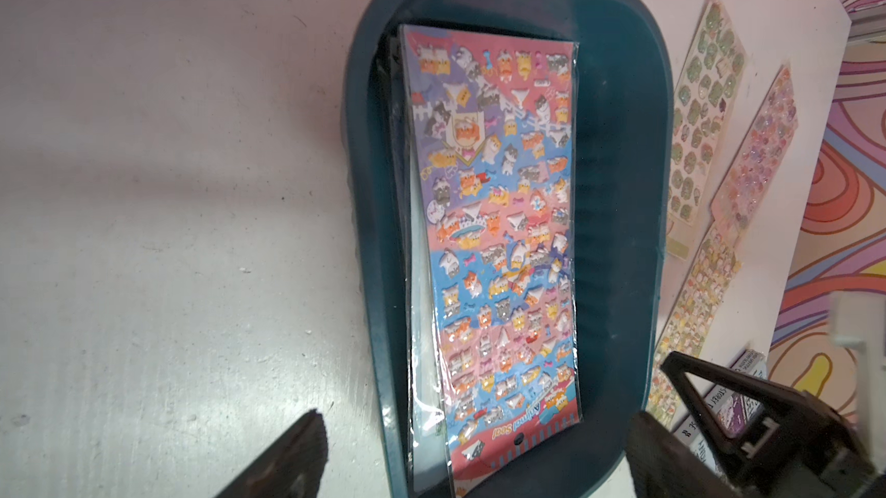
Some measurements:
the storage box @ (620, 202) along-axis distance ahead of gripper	13.7 cm
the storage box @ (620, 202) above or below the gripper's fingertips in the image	Above
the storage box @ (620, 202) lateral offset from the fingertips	Right by 9.1 cm
